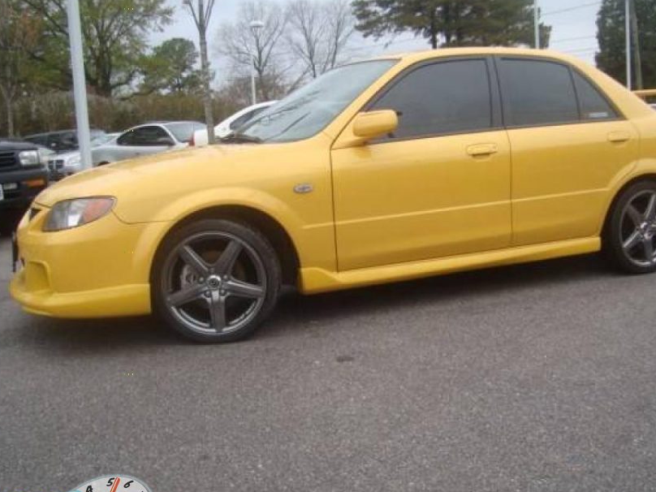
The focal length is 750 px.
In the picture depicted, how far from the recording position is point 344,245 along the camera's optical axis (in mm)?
4234

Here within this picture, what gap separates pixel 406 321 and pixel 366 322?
9.1 inches

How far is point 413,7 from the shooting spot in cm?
3173

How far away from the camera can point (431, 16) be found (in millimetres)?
31390

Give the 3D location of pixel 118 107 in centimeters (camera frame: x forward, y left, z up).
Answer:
(3159, 877, 578)

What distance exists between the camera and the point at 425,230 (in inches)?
173

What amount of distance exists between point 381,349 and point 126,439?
1424 millimetres

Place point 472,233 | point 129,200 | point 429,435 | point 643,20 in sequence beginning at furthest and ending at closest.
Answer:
point 643,20 → point 472,233 → point 129,200 → point 429,435

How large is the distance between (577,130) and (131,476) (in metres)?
3.61

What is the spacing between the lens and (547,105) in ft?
16.0

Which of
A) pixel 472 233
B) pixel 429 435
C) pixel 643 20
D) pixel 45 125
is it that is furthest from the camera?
pixel 643 20

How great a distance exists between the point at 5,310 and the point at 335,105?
8.32ft

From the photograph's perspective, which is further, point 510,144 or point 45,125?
point 45,125

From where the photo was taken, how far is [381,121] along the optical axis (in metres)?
4.07

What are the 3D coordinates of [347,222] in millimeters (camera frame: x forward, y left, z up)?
(4217, -108, 135)

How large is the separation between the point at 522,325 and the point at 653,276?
5.15 feet

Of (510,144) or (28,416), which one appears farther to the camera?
(510,144)

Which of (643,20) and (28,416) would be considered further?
(643,20)

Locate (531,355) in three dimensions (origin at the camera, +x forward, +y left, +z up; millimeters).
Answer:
(3604, -993, -533)

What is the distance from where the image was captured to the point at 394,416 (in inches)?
116

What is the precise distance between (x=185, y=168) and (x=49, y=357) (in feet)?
3.95

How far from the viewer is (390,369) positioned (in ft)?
11.4

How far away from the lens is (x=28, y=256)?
3.97 m
